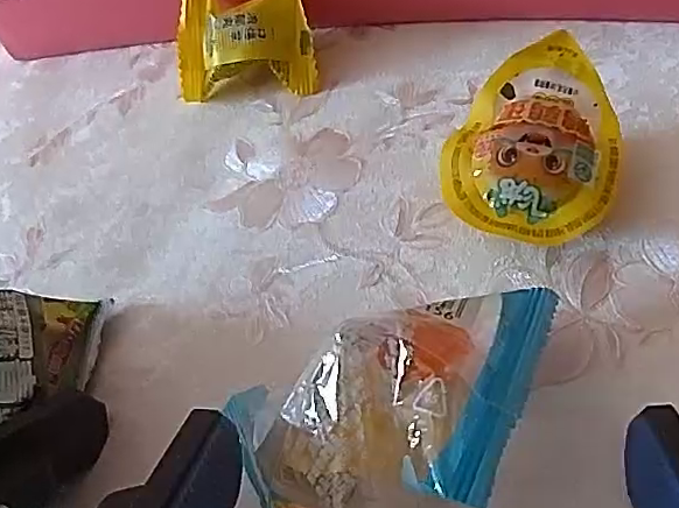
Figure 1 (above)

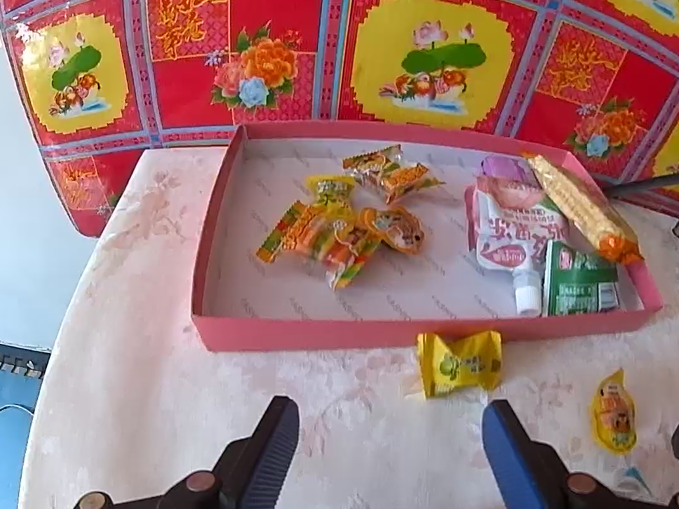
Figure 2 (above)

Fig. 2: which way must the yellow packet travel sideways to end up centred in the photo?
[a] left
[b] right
a
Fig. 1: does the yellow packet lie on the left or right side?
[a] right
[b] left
a
